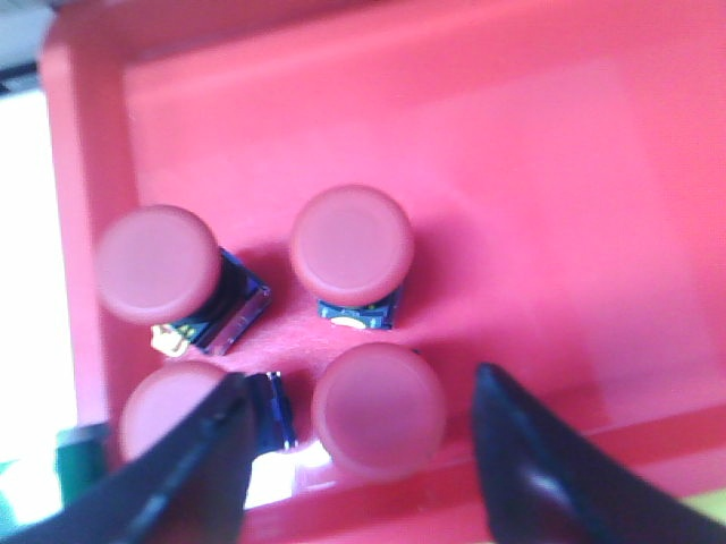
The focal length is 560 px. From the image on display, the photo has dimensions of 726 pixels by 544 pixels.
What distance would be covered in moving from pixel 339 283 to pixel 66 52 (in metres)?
0.175

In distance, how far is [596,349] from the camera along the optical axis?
231mm

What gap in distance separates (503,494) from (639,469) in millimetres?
125

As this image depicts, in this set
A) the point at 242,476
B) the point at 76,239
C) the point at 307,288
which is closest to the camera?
the point at 242,476

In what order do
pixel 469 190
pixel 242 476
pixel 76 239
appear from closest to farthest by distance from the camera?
pixel 242 476 < pixel 76 239 < pixel 469 190

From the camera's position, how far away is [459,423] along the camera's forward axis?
0.227 metres

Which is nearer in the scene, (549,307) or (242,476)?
(242,476)

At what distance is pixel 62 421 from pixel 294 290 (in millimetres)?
112

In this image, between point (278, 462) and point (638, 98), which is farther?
point (638, 98)

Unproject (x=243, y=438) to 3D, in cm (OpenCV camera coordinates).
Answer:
(-2.2, 3.3, 10.4)

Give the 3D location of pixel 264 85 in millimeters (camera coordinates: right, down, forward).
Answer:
(-46, -84, 270)

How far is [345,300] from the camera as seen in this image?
0.555 ft

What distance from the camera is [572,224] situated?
24.4 cm

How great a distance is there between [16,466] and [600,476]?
0.167 m

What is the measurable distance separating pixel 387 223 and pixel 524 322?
0.318 feet

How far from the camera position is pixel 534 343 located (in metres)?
0.233

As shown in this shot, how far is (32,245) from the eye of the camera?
0.862 ft

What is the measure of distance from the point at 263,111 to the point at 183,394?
0.152m

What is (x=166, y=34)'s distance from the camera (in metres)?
0.267

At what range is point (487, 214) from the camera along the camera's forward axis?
0.248 meters

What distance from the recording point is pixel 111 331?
221 mm

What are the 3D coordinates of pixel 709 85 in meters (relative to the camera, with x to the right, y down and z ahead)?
(0.159, -0.079, 0.255)

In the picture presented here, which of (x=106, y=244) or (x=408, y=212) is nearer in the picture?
(x=106, y=244)
